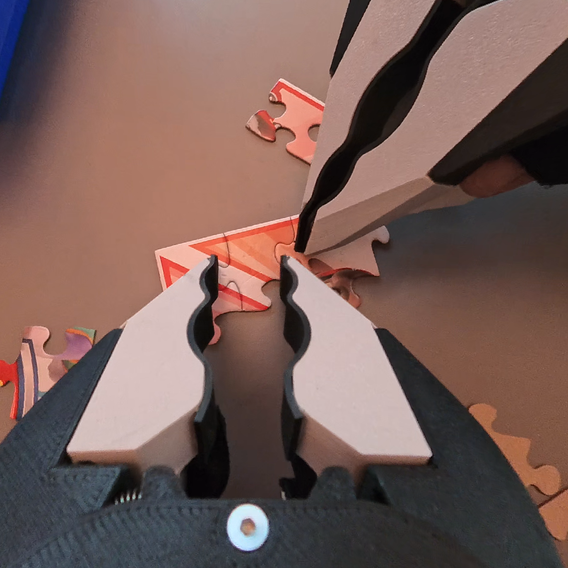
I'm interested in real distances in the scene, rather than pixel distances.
Prompt: how far away is pixel (517, 193) from pixel (300, 133)
Response: 11.0cm

Prompt: Measure how far pixel (558, 131) and pixel (238, 400) are from each other.
Response: 13.5cm

Prompt: How far is pixel (238, 400) from where the picture was taken?
Response: 14.2cm

Prompt: Estimate how far from the lens pixel (468, 147) is.
Response: 9.3cm

Prompt: Quick one: depth of pixel (517, 193)?
Response: 17.7cm

Prompt: Is it the case that pixel (558, 131) is closer to the camera than pixel (318, 85)? (yes/no)
Response: yes

